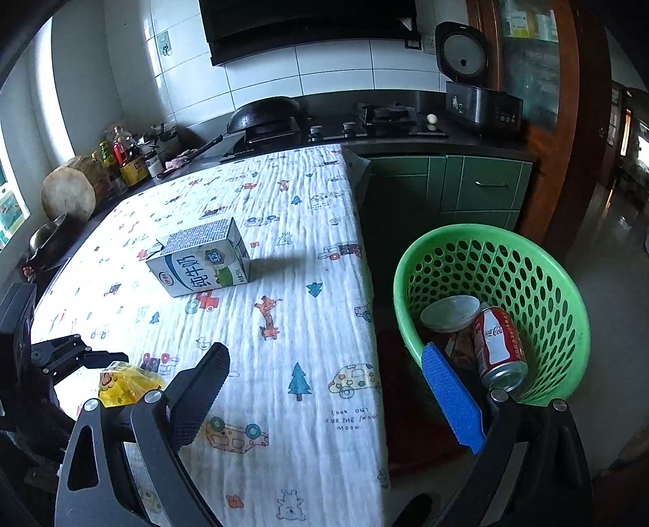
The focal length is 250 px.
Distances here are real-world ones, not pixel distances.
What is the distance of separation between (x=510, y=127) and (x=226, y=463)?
111.0cm

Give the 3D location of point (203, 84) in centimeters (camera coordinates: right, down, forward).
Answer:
(-56.9, -90.5, 81.8)

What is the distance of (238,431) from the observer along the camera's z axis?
157mm

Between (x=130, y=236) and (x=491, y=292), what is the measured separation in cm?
71.6

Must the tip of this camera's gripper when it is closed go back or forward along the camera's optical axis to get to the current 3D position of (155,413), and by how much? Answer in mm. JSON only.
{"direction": "back", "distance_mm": 72}

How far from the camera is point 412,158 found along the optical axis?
0.642 metres

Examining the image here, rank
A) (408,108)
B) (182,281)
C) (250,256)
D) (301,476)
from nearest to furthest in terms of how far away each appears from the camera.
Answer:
(301,476)
(182,281)
(250,256)
(408,108)

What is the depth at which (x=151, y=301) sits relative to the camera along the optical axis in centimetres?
26.9

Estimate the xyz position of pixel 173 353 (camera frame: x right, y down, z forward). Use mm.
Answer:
(-153, 79, 213)

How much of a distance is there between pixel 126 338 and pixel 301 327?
227 millimetres

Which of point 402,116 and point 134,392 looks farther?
point 402,116

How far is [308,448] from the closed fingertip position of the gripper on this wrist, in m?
0.087

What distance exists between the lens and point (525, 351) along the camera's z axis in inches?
11.48

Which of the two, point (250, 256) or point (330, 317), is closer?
point (330, 317)

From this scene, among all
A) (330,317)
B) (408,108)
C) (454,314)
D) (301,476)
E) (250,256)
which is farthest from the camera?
(408,108)

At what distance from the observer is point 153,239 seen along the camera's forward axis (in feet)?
1.252

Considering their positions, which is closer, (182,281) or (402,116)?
(182,281)

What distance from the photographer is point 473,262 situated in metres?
0.340

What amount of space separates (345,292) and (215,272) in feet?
0.455

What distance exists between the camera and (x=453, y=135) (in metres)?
0.660

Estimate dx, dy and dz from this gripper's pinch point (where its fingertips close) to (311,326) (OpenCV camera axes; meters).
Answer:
(-0.012, 0.009, 0.090)

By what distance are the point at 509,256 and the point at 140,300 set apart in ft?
1.760

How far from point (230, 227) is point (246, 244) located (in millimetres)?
85

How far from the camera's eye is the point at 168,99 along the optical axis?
0.832m

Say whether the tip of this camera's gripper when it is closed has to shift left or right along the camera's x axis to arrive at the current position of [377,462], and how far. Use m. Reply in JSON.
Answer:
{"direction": "right", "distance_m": 0.035}

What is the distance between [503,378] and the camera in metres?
0.218

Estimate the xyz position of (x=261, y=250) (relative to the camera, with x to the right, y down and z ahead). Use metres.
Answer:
(-0.077, -0.032, 0.306)
